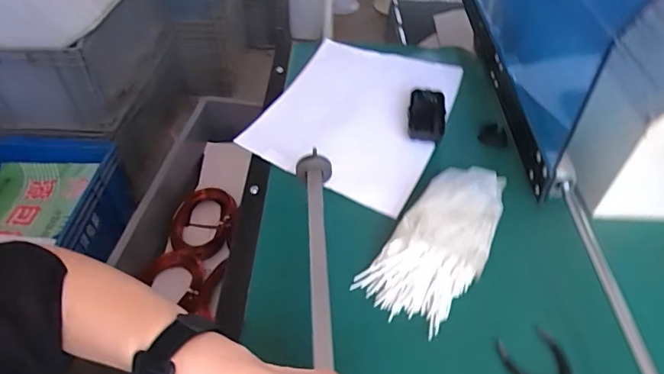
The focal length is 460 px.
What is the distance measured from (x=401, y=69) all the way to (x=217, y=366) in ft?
1.98

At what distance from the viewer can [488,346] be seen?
45.1 cm

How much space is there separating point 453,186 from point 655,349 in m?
0.48

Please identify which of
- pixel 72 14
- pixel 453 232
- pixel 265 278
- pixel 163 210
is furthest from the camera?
pixel 72 14

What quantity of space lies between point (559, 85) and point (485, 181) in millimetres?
313

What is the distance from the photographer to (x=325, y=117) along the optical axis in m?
0.71

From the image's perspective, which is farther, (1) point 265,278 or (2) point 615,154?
(1) point 265,278

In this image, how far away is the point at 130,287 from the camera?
36.6 centimetres

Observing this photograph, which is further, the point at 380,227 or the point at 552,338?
the point at 380,227

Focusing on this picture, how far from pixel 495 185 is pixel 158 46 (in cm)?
161.7

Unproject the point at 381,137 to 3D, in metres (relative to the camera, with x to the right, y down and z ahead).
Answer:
(0.072, -0.072, 0.681)

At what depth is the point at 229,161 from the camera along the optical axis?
1208 mm

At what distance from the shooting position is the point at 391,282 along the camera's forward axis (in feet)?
1.62

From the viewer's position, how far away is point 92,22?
1283mm

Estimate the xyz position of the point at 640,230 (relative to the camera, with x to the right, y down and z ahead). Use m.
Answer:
(0.499, 0.070, 0.749)

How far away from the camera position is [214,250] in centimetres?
96.7

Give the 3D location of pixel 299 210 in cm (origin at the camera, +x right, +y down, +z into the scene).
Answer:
(-4.3, 3.1, 61.2)

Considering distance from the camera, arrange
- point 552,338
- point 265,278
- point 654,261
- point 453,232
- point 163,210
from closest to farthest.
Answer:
point 552,338
point 453,232
point 265,278
point 654,261
point 163,210

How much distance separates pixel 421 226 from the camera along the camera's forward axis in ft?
1.72

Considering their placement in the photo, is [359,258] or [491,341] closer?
[491,341]

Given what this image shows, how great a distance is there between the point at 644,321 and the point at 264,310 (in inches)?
24.05

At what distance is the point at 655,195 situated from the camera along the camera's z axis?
0.56 m

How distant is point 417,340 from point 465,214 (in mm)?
157
